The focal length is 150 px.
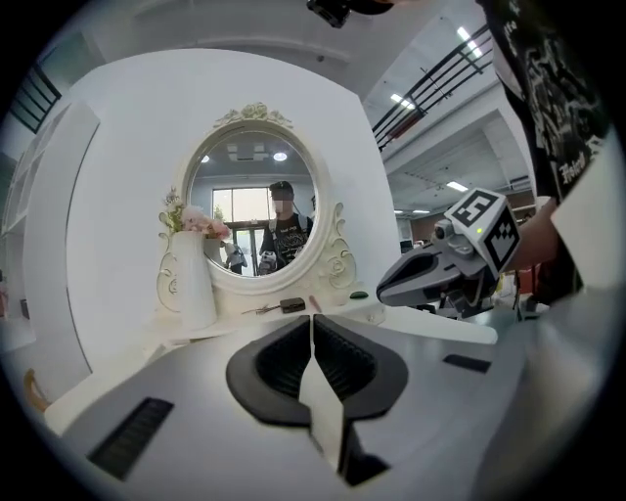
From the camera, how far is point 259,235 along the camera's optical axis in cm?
48.6

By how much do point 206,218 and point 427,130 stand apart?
2.942m

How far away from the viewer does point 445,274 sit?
131 mm

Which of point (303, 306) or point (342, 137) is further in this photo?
point (342, 137)

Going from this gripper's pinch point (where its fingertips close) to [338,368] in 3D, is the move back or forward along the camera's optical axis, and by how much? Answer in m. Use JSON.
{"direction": "back", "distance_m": 0.032}

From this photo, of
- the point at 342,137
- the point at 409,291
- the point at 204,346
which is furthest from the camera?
the point at 342,137

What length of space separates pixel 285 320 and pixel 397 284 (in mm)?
277

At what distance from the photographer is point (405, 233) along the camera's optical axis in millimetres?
4433

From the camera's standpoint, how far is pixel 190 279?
28.5 cm

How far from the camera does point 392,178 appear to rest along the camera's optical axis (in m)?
2.890

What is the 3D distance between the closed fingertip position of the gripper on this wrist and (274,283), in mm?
344

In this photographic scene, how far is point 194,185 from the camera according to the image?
411mm

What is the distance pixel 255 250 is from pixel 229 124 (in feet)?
1.576

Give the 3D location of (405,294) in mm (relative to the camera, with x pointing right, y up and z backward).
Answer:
(111, -56, -153)

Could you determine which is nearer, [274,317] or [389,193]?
[274,317]

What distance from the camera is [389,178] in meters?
2.882

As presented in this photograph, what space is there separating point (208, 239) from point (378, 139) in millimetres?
3943

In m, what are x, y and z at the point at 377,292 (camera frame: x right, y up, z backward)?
(0.089, -0.061, -0.186)

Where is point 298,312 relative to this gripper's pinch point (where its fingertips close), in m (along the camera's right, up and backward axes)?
(-0.042, -0.121, -0.261)

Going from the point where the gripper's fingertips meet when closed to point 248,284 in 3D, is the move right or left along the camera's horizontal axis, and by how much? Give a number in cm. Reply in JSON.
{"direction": "left", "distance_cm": 19.1}

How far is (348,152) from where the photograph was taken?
596 mm

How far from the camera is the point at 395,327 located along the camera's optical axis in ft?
1.206

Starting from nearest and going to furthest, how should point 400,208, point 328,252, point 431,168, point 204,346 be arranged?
point 204,346 → point 328,252 → point 431,168 → point 400,208

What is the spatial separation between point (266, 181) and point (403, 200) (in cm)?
516.9

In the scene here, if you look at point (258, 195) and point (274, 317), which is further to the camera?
point (258, 195)

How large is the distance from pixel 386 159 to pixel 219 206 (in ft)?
10.414

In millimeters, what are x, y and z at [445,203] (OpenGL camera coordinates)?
(4977, 1643, -4228)
